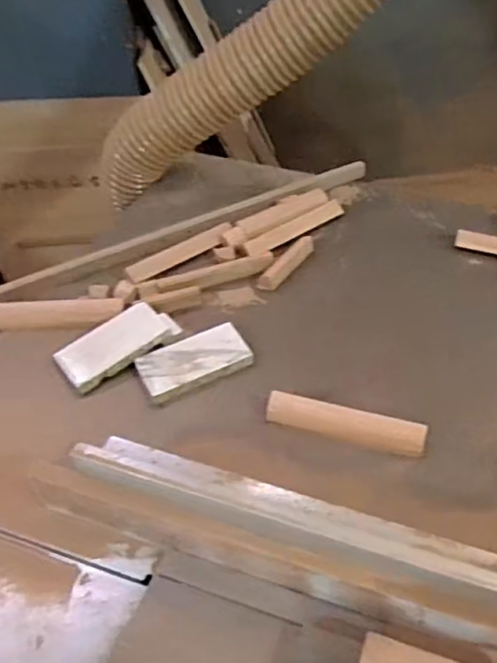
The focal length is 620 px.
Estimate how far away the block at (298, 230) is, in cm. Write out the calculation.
Edge pixels: (244, 253), (341, 206)
Physical span ≈ 16.3 cm
Span in the image = √((341 − 244)² + (253 − 206)²) = 108 px
Depth = focal length × physical span / span in the image = 620 × 16.3 / 108 = 93.6 cm
